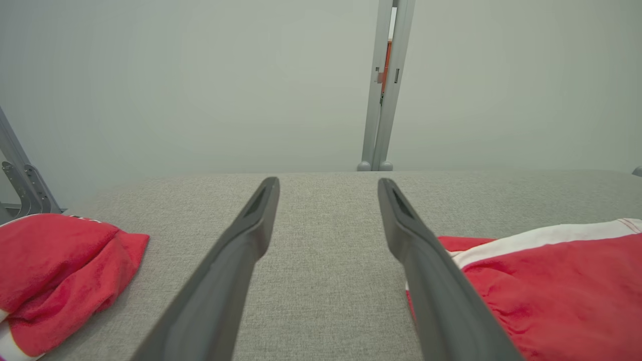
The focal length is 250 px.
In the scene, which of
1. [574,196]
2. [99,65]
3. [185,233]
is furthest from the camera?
[99,65]

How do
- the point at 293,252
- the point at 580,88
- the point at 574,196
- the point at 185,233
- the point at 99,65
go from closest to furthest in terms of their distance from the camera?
the point at 293,252
the point at 185,233
the point at 574,196
the point at 99,65
the point at 580,88

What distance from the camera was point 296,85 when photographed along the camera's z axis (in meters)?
0.610

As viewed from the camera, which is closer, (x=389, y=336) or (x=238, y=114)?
(x=389, y=336)

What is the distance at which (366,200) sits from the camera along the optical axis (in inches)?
13.20

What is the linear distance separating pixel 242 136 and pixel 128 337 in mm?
542

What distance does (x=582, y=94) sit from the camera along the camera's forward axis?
65.4cm

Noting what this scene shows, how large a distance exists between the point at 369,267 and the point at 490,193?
0.826 ft

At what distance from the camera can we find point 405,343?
0.179 m

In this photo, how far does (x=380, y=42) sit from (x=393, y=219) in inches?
23.40

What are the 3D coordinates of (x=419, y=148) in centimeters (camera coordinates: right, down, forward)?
(28.7, -7.2, 71.3)

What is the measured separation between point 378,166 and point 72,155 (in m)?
0.878

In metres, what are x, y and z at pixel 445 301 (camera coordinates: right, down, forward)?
(0.031, 0.032, 0.060)

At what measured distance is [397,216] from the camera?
8.6cm

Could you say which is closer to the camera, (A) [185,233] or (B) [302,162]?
(A) [185,233]

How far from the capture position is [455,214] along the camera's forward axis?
309 millimetres

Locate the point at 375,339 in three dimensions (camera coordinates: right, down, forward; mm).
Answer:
(41, 124, 181)

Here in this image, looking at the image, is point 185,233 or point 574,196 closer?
point 185,233

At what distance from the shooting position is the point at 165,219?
29.6 centimetres

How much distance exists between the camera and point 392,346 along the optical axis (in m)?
0.177

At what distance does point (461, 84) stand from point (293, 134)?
45.5 cm

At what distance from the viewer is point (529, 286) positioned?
203 millimetres

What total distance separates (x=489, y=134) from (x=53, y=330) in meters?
0.894
